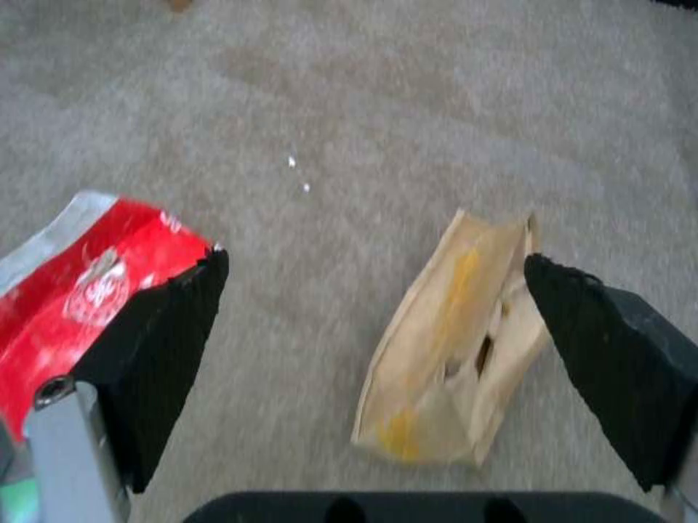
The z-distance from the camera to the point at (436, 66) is 0.476 m.
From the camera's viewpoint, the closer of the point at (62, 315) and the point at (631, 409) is the point at (631, 409).
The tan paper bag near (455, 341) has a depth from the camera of 0.232 m.
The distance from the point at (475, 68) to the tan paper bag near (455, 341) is 0.355 m.
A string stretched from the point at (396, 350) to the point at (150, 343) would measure 0.192 m.
